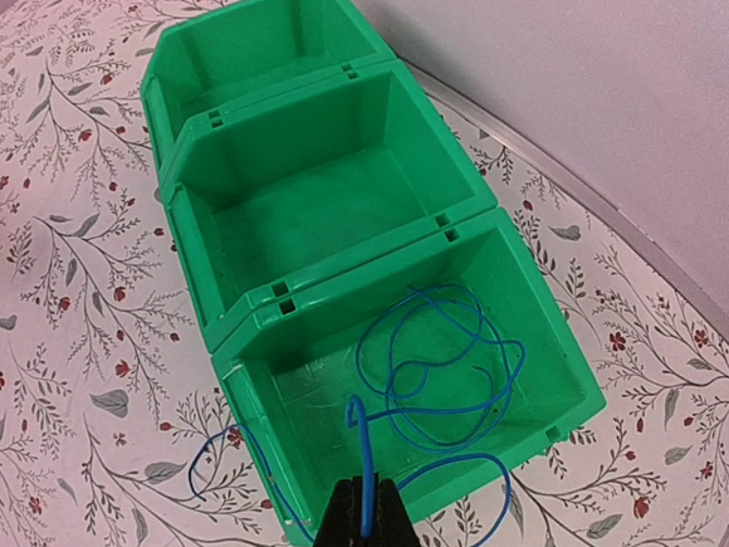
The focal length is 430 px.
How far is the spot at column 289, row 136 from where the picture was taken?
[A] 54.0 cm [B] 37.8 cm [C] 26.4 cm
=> C
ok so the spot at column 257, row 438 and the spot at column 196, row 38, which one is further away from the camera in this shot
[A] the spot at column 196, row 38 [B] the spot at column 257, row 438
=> A
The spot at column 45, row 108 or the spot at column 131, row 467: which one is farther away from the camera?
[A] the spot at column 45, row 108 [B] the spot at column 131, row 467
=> A
